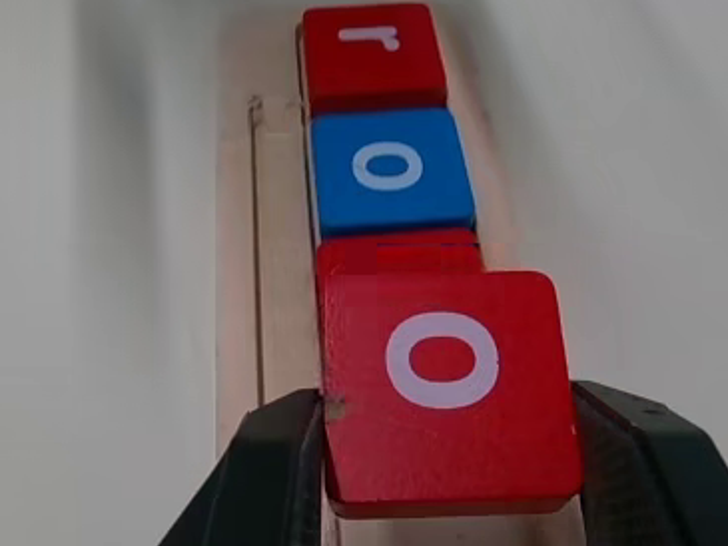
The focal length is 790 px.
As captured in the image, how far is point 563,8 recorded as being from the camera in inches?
8.35

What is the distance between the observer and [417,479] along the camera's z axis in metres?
0.089

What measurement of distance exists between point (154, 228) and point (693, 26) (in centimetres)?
14.6

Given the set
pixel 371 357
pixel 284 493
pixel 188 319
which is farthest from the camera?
pixel 188 319

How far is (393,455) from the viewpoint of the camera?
0.091 meters

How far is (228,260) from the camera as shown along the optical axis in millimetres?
162

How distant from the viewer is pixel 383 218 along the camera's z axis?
0.463ft

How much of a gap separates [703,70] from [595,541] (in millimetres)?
145

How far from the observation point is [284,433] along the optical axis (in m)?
0.083

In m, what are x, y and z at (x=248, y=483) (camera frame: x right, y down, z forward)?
(-0.011, 0.020, 0.073)

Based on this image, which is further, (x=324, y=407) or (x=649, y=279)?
(x=649, y=279)

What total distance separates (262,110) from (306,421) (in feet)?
0.376

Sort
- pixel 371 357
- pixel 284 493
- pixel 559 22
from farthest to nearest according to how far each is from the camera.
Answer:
pixel 559 22
pixel 371 357
pixel 284 493

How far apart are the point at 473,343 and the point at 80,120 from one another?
130 millimetres

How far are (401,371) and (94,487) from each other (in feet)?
0.228

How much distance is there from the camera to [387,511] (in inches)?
3.62

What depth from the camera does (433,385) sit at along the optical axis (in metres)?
0.095

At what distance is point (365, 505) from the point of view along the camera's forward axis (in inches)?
3.51

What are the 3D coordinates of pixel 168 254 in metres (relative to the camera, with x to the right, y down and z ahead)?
(-0.040, -0.004, 0.164)

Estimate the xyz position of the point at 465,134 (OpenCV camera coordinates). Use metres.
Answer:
(0.023, -0.031, 0.182)

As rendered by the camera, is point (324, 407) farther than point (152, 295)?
No

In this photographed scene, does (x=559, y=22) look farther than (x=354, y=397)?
Yes
